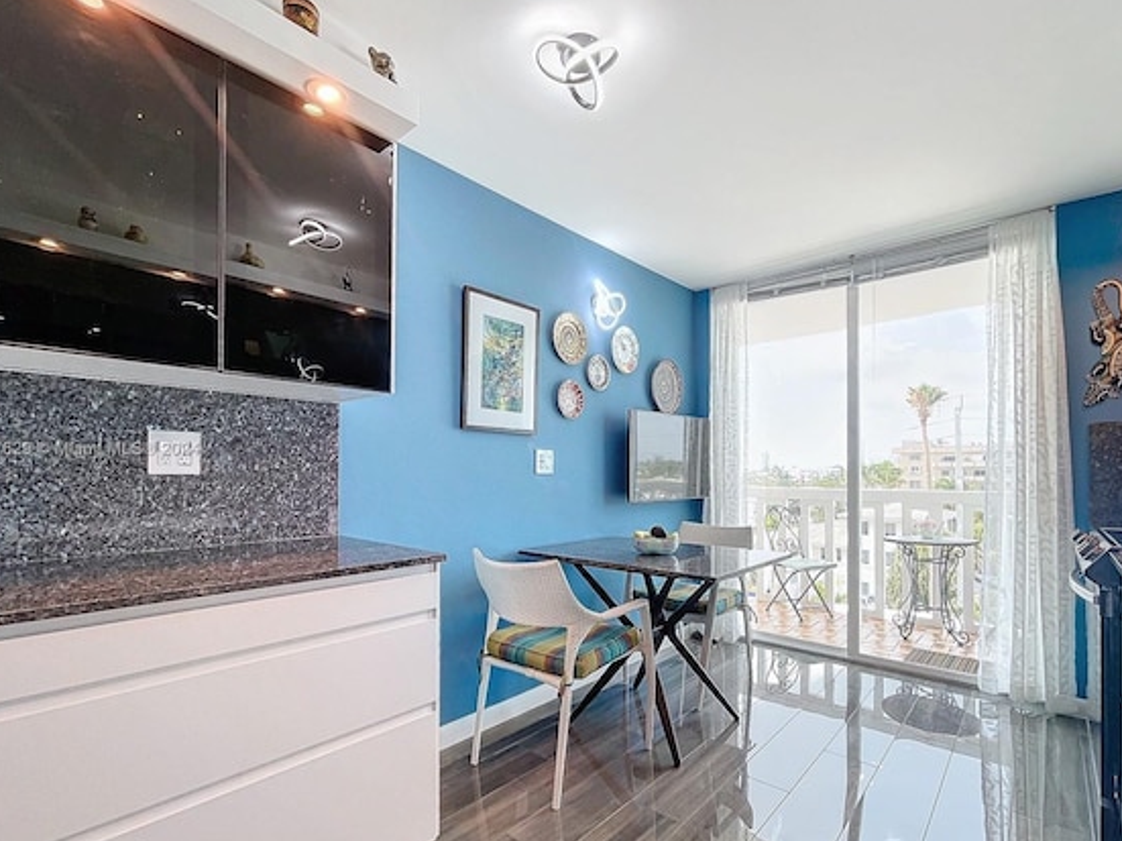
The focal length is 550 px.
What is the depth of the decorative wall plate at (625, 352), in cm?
341.2
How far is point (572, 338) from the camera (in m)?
3.002
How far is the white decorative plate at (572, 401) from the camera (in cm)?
300.4
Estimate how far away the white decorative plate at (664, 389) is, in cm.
376.2
